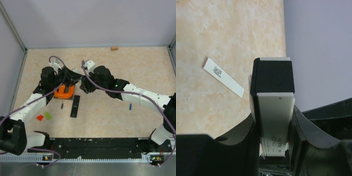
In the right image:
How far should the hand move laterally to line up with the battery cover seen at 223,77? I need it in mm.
128 mm left
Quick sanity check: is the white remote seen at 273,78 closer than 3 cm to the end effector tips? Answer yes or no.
no
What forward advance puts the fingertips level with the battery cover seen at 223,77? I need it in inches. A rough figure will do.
7 in
